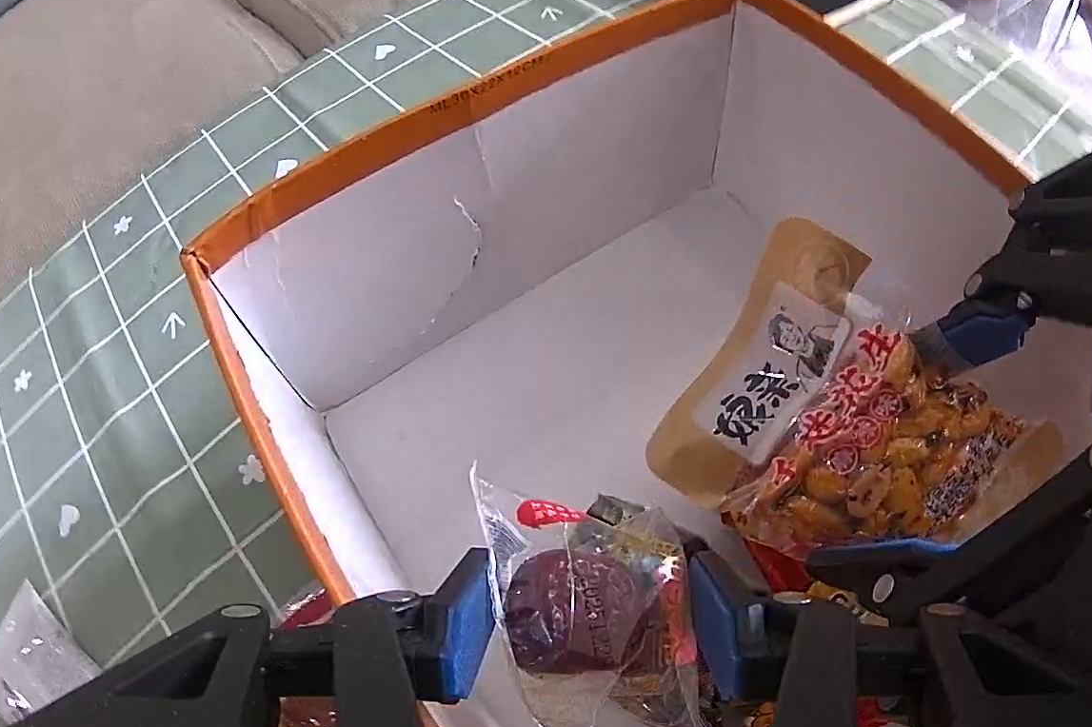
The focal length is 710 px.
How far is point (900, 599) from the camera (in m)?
0.137
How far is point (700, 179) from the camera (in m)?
0.312
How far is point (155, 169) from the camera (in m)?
0.351
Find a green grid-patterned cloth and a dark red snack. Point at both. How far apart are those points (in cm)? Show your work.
Green grid-patterned cloth: pixel (76, 454), depth ≈ 26.9 cm
Dark red snack: pixel (574, 608), depth ≈ 13.8 cm
Gap in the image plane ≈ 24.3 cm
Depth gap = 26.9 − 13.8 = 13.1 cm
Straight-line distance = √(gap in the image plane² + depth gap²) = √(24.3² + 13.1²) = 27.6 cm
